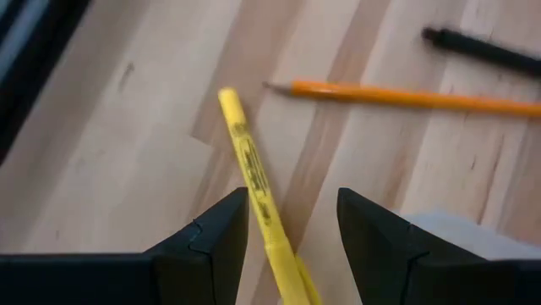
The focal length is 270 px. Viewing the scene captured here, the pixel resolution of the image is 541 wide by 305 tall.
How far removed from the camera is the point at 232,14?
0.477ft

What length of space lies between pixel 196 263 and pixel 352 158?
10.9 centimetres

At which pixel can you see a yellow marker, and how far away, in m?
(249, 161), 0.133 m

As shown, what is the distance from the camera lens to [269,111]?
14.1cm

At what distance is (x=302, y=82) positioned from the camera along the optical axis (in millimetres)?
143

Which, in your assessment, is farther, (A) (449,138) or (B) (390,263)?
(A) (449,138)

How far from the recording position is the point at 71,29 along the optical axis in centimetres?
13.2

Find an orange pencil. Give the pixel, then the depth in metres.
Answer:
(406, 97), 0.148 metres

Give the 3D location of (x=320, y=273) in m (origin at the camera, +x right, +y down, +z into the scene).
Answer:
(0.024, 0.058, 0.135)

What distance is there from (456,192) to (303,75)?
0.106 m

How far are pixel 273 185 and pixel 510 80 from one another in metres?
0.157

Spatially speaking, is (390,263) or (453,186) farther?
(453,186)

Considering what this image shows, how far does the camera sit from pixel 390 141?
14.8 centimetres

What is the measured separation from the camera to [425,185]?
14.8cm

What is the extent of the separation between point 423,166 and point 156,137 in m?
0.140

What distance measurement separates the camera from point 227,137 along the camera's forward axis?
13.7 cm

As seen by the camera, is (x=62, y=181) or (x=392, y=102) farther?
(x=392, y=102)

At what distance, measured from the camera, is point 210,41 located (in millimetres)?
142

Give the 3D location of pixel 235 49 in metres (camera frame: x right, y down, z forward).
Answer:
(-0.019, -0.055, 0.143)

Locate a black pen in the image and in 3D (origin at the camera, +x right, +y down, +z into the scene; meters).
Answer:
[482,49], at (0.121, -0.061, 0.157)
